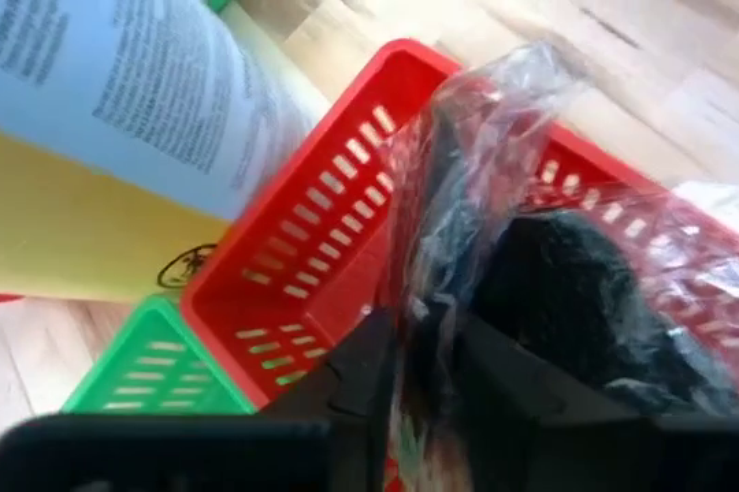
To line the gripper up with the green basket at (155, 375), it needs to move nine centimetres left.
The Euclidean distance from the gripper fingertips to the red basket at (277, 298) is eight centimetres.
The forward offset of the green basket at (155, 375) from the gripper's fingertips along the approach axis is four centimetres.
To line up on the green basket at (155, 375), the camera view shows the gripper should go down.
